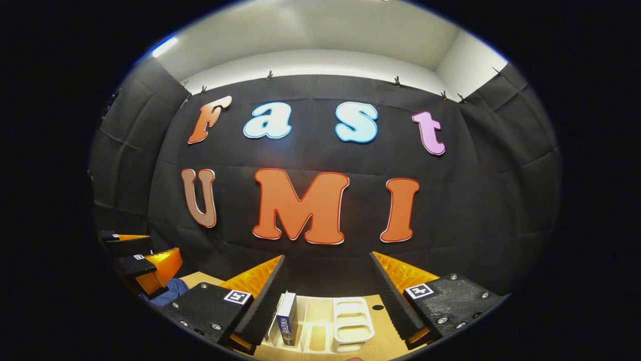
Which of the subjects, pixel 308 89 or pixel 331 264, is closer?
pixel 331 264

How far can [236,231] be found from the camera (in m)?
0.586

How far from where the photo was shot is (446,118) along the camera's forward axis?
70.6 centimetres

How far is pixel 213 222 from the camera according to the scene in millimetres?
575

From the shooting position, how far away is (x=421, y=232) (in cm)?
60.0

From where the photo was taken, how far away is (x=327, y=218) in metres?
0.582

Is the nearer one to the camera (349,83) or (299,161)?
(299,161)

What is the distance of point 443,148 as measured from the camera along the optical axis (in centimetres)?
64.6

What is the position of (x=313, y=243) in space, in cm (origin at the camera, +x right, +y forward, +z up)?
(-3.1, 58.5, -25.7)

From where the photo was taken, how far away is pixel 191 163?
2.010ft

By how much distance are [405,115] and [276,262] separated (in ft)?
2.852

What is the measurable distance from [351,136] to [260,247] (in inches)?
25.13

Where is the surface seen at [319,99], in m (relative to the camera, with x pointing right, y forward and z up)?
(-0.008, 0.693, 0.467)

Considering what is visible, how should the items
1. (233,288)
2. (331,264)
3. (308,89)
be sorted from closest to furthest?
(233,288), (331,264), (308,89)

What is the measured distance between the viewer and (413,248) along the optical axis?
0.596 metres

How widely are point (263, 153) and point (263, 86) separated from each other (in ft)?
1.678

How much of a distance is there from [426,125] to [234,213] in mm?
1032

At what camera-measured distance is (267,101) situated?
69.7 cm

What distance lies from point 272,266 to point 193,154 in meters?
0.829

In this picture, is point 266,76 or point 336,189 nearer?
point 336,189

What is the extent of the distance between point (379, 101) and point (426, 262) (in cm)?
95.9

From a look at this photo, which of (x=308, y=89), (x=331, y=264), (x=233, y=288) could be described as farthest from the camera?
(x=308, y=89)

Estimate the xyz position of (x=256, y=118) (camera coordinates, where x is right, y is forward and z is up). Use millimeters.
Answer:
(-308, 667, 352)
